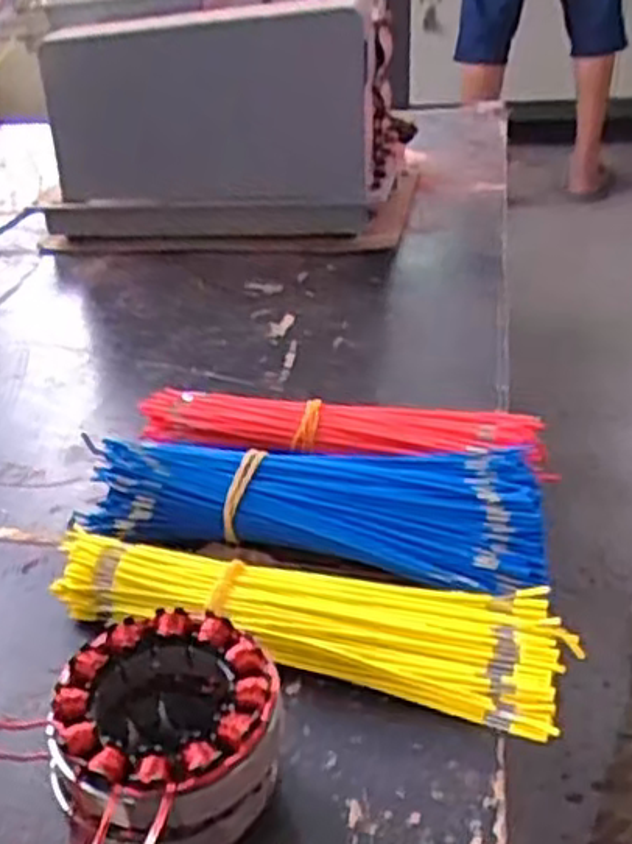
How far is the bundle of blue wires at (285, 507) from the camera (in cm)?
54.1
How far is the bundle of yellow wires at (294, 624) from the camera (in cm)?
47.6
